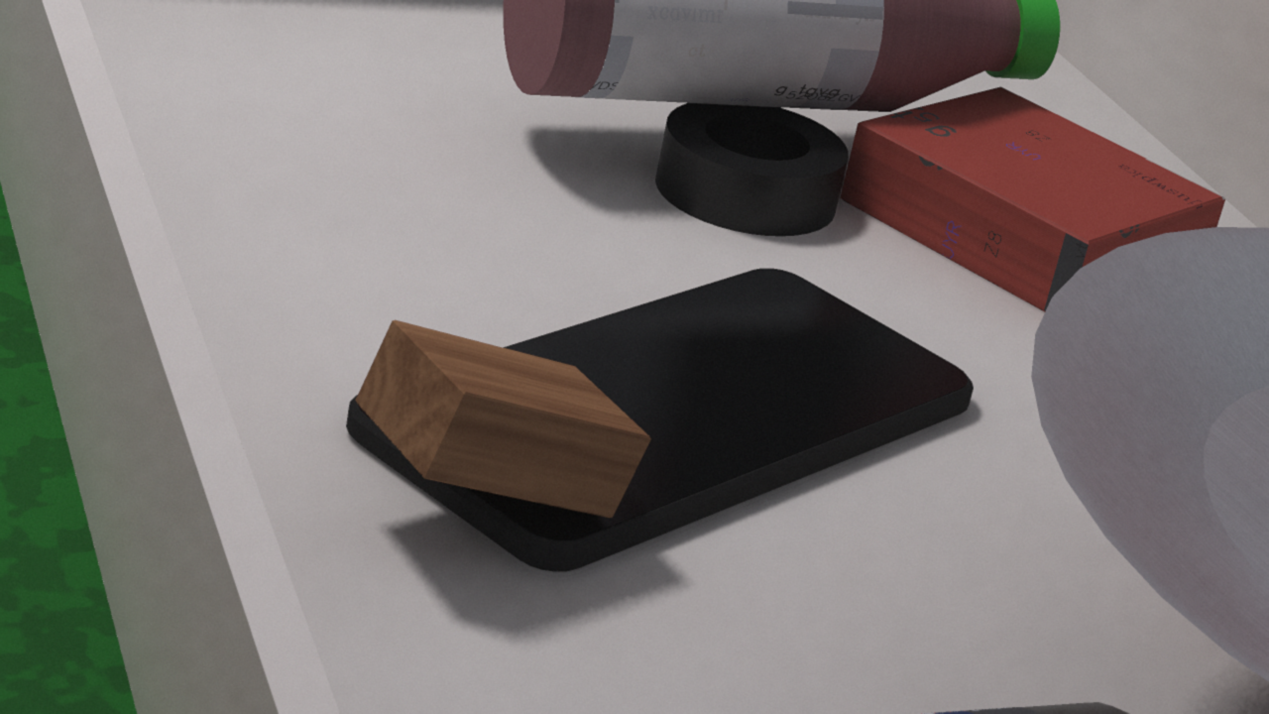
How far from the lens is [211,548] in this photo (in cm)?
42.4

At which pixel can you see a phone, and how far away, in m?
(713, 409), 0.618 m

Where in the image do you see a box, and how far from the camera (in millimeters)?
(1015,189), 726 millimeters

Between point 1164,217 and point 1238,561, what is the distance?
25.5 cm

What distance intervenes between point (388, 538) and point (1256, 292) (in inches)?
7.98

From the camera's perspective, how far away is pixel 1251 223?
2.642 feet

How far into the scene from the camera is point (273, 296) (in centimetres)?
64.8

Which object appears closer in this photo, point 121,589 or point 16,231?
point 121,589

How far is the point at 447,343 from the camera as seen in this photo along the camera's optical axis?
0.553 metres

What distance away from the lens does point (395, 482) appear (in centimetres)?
57.8

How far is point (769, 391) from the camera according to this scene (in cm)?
63.1

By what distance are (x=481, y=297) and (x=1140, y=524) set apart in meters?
0.240

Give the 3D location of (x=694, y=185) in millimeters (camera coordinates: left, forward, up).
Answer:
(-18, 732, 50)

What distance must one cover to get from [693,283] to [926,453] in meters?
0.096

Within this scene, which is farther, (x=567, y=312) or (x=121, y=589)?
(x=567, y=312)

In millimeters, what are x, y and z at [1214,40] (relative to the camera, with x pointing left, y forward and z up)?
(-191, 824, 104)

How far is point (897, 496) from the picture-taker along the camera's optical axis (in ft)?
2.010

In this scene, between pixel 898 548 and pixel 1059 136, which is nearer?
pixel 898 548

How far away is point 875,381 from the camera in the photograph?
646 mm
